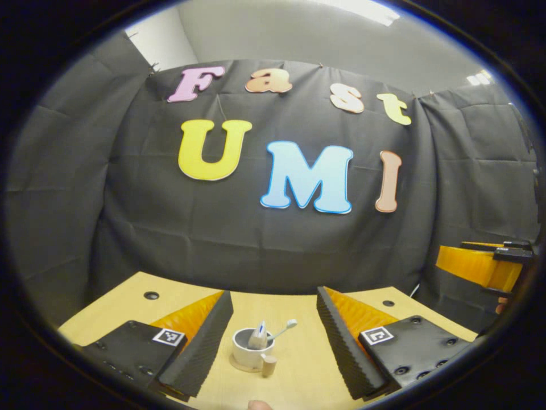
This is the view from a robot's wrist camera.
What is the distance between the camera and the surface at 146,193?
764 mm
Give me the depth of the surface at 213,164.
787 mm
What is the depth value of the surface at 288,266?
798 mm
